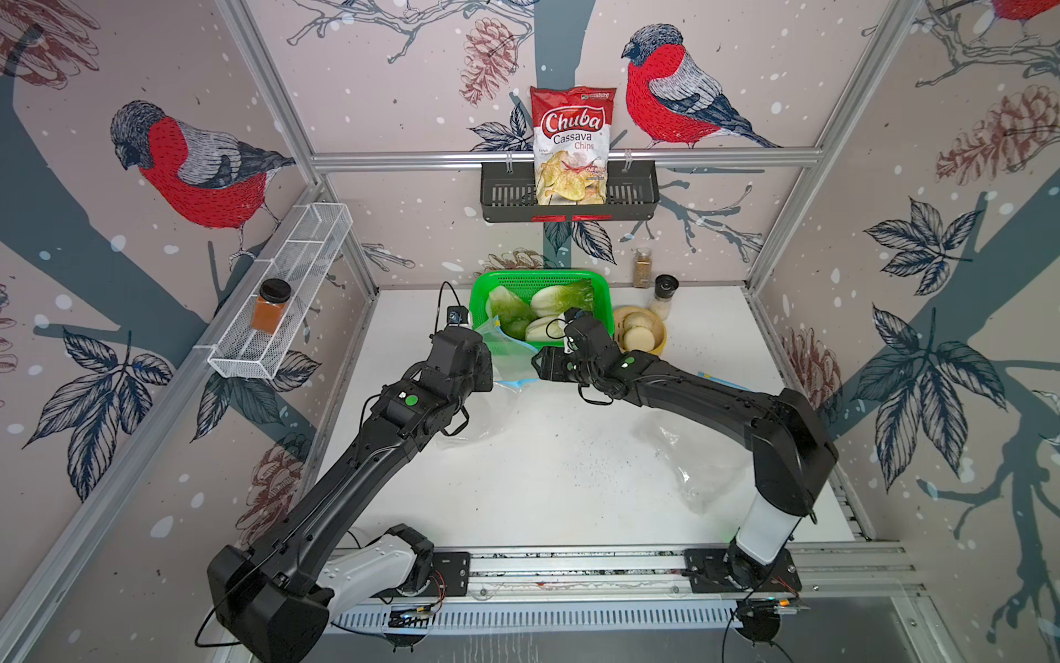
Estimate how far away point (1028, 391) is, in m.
0.569
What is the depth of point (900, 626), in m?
0.705
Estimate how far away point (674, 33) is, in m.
0.795
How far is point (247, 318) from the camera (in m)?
0.695
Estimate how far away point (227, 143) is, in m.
0.734
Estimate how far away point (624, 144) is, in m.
0.964
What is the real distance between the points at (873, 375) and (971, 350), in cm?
20.6
